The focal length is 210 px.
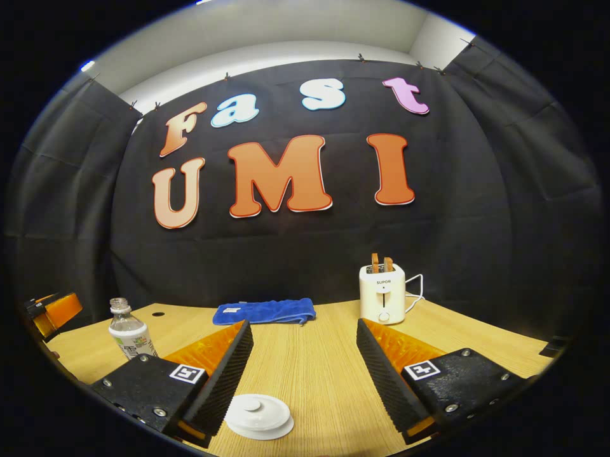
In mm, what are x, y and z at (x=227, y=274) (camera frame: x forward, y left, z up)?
(710, 295, -198)

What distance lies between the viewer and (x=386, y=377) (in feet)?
0.220

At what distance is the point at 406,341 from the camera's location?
0.095 metres

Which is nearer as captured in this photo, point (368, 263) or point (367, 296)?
point (367, 296)

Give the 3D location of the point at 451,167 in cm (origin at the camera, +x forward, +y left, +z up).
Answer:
(65.3, -61.9, 29.7)

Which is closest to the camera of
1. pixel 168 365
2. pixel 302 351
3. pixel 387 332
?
pixel 168 365

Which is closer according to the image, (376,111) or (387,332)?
(387,332)

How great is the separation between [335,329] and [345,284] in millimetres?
222

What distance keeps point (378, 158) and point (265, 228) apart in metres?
0.502

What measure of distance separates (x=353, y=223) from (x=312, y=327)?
41.0 cm

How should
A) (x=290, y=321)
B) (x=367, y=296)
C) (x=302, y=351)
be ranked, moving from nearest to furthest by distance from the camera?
(x=302, y=351) < (x=367, y=296) < (x=290, y=321)

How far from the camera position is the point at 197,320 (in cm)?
57.8

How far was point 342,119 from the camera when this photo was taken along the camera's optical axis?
0.670 m

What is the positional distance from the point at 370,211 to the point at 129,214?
1.079 metres

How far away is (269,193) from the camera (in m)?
0.689

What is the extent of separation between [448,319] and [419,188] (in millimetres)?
531

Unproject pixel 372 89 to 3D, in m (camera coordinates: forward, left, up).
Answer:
(0.657, -0.302, 0.699)

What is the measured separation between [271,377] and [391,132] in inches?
36.61

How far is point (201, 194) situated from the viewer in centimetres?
70.5

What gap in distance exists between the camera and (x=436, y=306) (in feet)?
1.693

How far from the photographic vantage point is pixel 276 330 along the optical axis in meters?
0.521

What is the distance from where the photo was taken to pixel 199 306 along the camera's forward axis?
719 mm

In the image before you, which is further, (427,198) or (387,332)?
(427,198)
